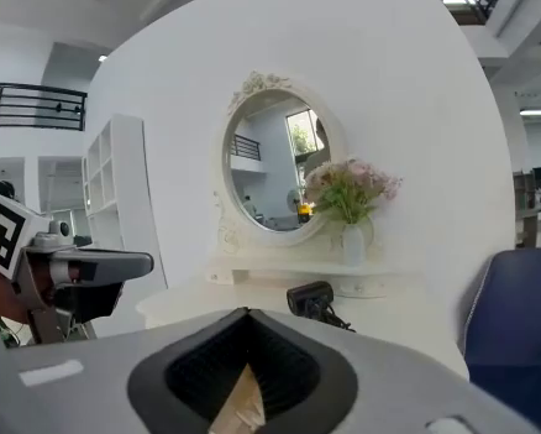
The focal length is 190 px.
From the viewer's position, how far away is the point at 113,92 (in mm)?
1669

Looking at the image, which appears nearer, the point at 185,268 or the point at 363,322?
the point at 363,322

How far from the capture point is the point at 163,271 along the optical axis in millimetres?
1277

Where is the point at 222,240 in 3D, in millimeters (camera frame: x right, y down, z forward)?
(-224, 111, 864)

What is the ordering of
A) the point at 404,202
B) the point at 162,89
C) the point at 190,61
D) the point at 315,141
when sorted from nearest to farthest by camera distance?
the point at 404,202 → the point at 315,141 → the point at 190,61 → the point at 162,89

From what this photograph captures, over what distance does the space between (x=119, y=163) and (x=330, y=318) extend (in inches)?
61.67

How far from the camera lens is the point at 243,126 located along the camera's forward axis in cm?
79.0

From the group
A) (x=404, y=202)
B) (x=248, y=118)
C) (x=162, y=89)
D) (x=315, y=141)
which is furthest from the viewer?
(x=162, y=89)

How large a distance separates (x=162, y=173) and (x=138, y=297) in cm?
89.8

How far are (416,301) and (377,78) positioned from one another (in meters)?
0.697

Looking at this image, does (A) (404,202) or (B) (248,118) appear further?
(B) (248,118)

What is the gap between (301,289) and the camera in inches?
19.56

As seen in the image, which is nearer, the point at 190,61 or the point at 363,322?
the point at 363,322

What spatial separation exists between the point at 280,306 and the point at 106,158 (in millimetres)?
1694

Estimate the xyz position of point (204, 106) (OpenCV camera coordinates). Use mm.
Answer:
(-343, -597, 893)

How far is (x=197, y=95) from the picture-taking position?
0.913 m

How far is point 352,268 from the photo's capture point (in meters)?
0.530

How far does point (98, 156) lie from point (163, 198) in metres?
1.127

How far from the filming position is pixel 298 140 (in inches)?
27.23

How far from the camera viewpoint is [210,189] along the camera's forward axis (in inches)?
36.18

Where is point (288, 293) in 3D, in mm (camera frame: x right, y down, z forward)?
(52, 210, 496)

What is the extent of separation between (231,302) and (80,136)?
4.202 m

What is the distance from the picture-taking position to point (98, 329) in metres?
0.752
